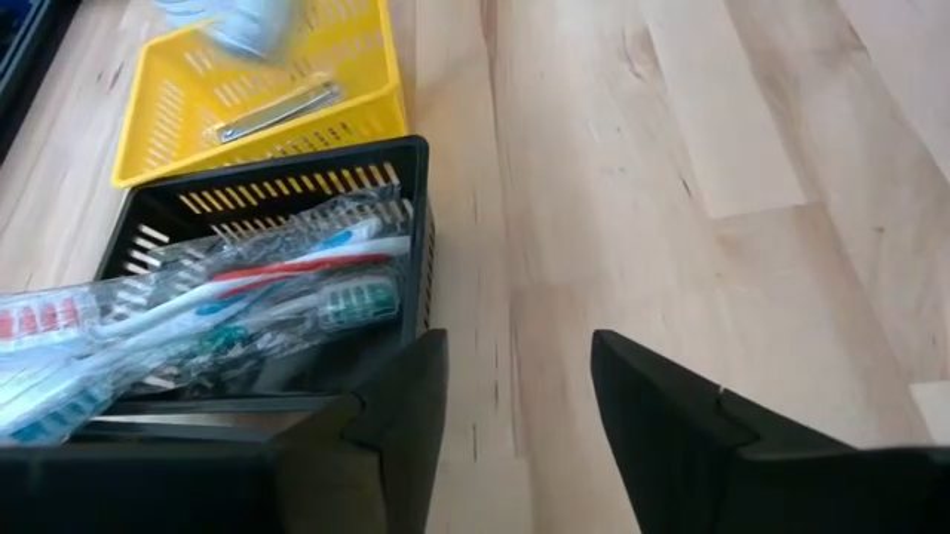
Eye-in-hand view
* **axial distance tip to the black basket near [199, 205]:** 0.142 m.
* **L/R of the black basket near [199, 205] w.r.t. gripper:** Left.
